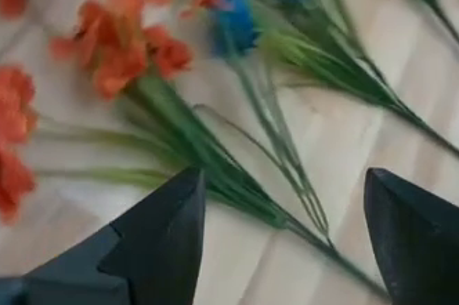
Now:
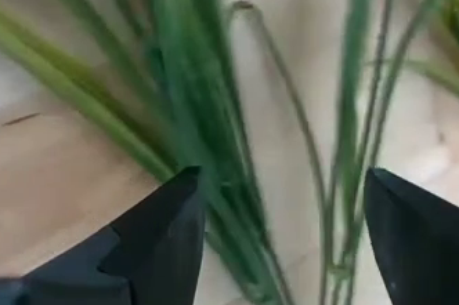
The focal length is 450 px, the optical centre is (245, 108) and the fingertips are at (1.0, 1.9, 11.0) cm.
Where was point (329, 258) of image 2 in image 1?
[298, 188]
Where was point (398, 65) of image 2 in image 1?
[273, 89]
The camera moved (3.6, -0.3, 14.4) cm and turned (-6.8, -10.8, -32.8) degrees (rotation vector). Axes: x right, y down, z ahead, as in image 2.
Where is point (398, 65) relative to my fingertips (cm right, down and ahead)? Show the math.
Match in image 1: (273, 89)
Lens distortion: small
Corrected for the turn = (273, 89) rotated by (6.8, 10.8, 32.8) degrees = (378, 80)
Parallax in x = 378 - 398 = -20 px
Pixels from centre = 378 - 245 = 133 px
Depth = (focal length * move right - pixels from centre * move ahead) / parallax = (450 * 3.6 - 133 * 14.4) / (-20) = (1620 - 1915.2) / (-20) = -295.2 / (-20) = 14.8 cm
Right of the camera = (x - centre x) * depth / focal length = (398 - 245) * 14.8 / 450 = 5.0 cm
Down from the camera = (y - centre y) * depth / focal length = (65 - 108) * 14.8 / 450 = -1.4 cm
From the fingertips = (right, down, depth) - fingertips = (5.0, -1.4, 14.8) - (1.0, 1.9, 11.0) = (4.0, -3.3, 3.8) cm
Between the fingers? no
